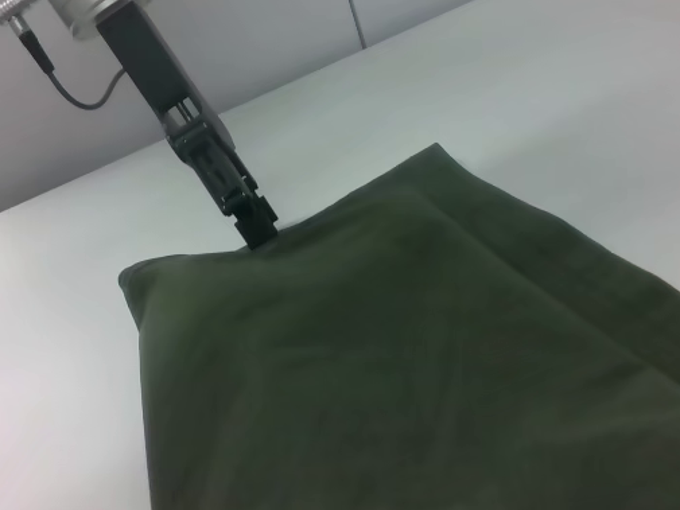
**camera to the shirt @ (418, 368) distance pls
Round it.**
37 cm

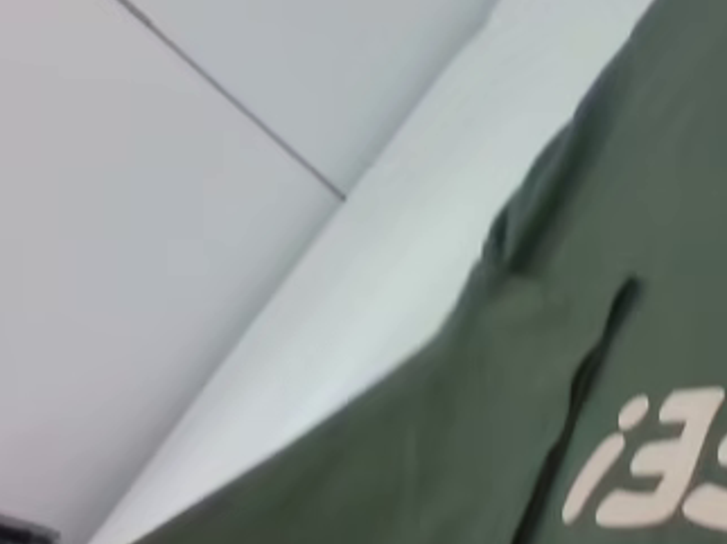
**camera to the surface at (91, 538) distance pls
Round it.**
94 cm

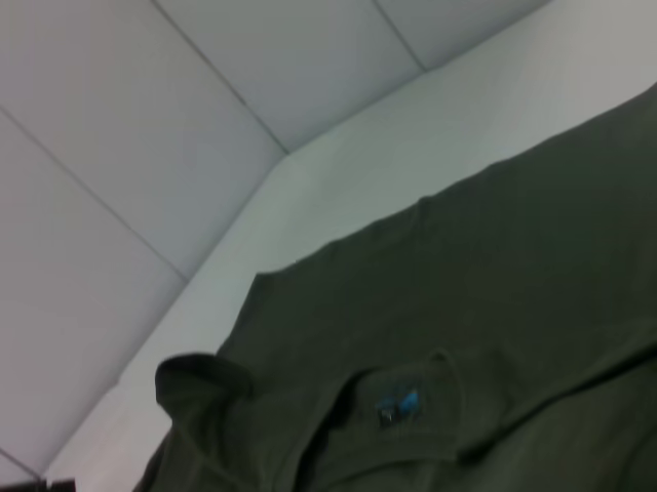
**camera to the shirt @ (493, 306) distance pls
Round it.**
44 cm

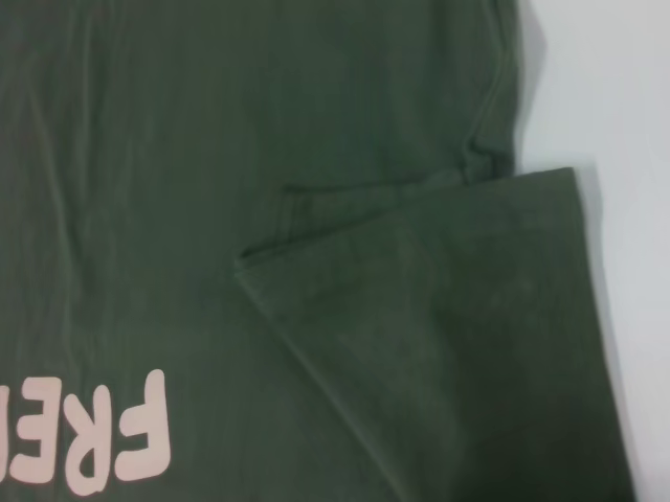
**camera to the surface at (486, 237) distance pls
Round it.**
22 cm

